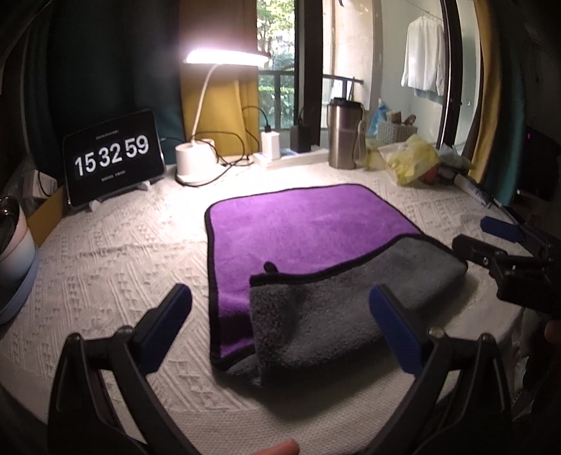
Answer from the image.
Camera-wise, the spot at 323,330 or the spot at 314,234, which is closer?
The spot at 323,330.
Camera-wise, the spot at 196,379 or the spot at 280,89, which is closer?
The spot at 196,379.
Camera-wise, the spot at 376,365 or the spot at 343,205, which is closer?
The spot at 376,365.
Guess how far the spot at 306,323 is from the lens.
Roughly 15.6cm.
For the log: distance between the spot at 343,205 and the spot at 196,379?
Roughly 31.0cm.
How far off is the spot at 323,330 from the spot at 376,365?
Roughly 5.9cm.
